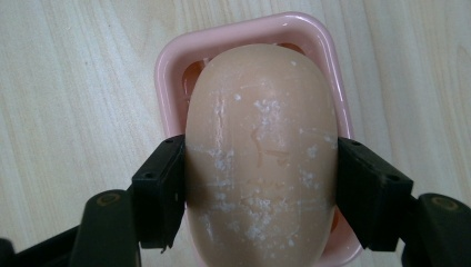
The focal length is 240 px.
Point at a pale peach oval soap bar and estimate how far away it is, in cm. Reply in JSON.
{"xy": [260, 162], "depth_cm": 6.9}
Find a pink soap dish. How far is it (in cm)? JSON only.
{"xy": [291, 30], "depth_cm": 11.1}
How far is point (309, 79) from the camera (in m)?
0.074
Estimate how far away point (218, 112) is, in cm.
7.1
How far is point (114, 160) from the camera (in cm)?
14.3
